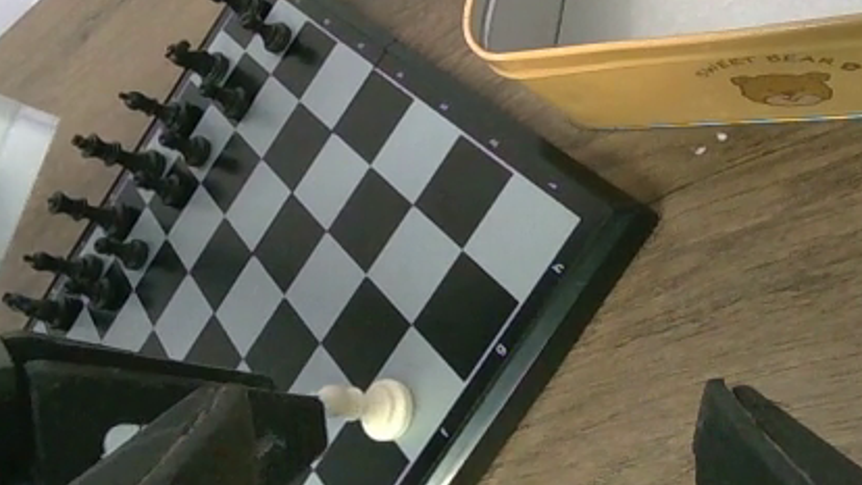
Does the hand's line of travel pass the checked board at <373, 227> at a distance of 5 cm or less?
no
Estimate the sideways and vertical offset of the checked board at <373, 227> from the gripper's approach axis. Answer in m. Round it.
left by 0.04 m and down by 0.09 m
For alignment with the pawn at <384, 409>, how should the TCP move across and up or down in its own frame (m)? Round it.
left by 0.03 m and down by 0.13 m
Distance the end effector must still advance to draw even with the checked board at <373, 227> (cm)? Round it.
19 cm
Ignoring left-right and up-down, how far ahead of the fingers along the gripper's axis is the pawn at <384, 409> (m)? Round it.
0.14 m
